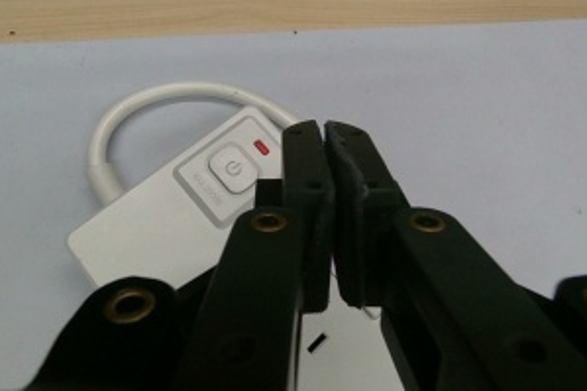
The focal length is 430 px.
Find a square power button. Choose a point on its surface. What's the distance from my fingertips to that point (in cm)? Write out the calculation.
Where the fingertips would meet: at (330, 162), depth ≈ 11.2 cm
Square power button: at (232, 167), depth ≈ 15.7 cm
Forward = object depth − fingertip depth = 15.7 − 11.2 = 4.5 cm
Right of the fingertips ≈ -3.2 cm
Down from the fingertips ≈ 0.3 cm
Distance = √(forward² + right² + down²) = √(4.5² + (-3.2)² + 0.3²) = 5.5 cm
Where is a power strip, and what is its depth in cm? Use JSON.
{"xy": [156, 236], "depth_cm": 14.7}
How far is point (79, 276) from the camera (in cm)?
16.1
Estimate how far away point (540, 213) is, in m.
0.199
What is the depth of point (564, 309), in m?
0.059
